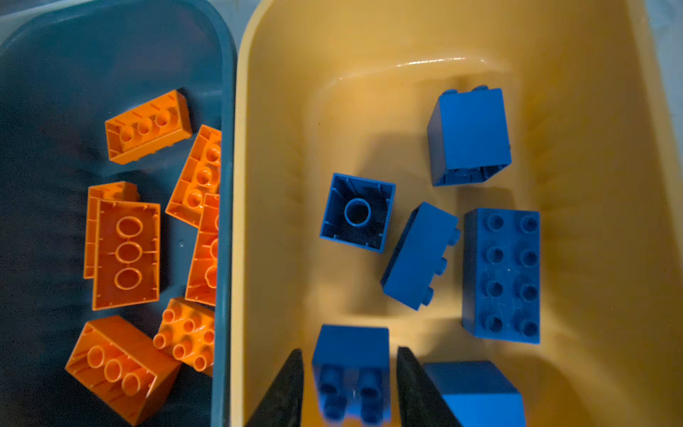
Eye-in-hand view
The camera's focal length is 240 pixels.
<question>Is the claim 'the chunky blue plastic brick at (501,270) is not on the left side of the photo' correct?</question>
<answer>yes</answer>
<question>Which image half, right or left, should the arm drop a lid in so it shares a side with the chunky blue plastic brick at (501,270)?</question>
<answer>right</answer>
